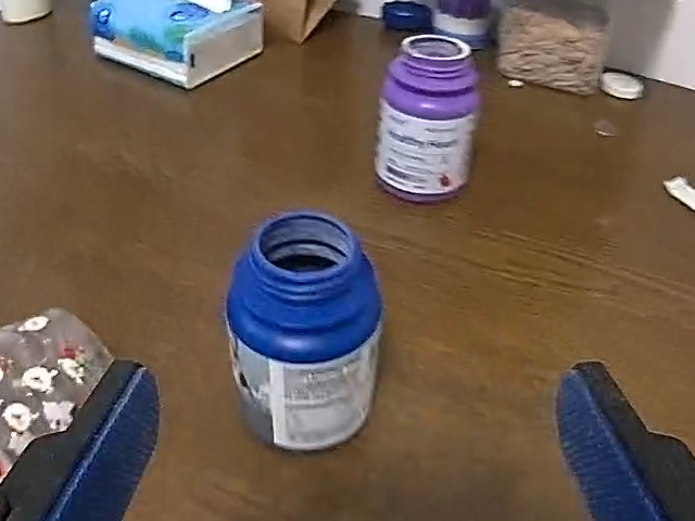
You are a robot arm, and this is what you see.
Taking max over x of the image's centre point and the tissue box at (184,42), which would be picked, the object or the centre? the centre
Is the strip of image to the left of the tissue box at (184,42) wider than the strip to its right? no
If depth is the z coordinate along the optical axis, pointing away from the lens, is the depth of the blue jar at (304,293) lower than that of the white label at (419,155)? yes
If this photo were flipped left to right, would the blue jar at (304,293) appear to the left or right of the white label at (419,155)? right
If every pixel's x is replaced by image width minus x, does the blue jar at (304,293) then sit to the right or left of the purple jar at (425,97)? right
